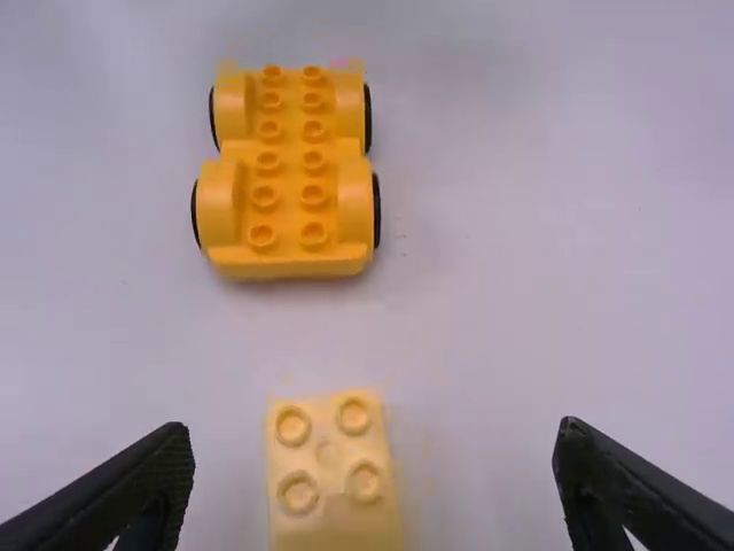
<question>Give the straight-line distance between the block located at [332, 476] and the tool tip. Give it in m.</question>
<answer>0.024m.</answer>
